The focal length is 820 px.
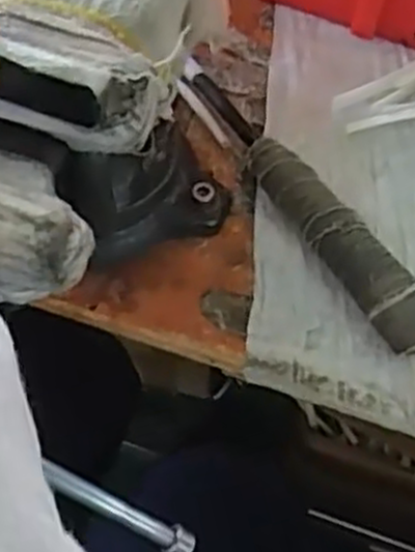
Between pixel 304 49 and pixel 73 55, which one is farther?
pixel 304 49

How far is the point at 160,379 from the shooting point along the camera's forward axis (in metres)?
1.161

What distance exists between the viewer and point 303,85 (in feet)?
1.531

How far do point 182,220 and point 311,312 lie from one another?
78 mm

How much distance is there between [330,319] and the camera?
384 mm

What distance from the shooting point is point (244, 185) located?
0.430m

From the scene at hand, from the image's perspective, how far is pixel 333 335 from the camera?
0.381 metres

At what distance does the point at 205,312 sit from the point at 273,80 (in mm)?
155

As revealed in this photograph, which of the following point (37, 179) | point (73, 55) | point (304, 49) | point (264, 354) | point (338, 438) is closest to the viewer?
point (37, 179)

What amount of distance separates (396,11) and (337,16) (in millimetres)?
36

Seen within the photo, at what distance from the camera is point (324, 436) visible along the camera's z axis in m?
1.014

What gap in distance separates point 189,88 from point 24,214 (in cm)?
21.8

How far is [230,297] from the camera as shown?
1.284ft

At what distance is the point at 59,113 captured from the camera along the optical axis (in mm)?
294

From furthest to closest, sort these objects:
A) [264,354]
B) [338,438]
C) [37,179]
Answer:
[338,438]
[264,354]
[37,179]

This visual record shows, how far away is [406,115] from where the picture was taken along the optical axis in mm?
443

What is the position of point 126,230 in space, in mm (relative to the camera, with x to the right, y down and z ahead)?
(-39, -22, 391)

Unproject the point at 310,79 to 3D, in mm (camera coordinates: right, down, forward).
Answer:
(60, -114, 471)

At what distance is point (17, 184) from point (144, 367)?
883mm

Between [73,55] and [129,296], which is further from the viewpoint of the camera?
[129,296]

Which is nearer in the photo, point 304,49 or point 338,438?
point 304,49

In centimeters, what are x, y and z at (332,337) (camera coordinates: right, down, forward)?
(5.8, 2.8, 38.0)

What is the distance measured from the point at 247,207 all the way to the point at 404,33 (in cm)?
15.8
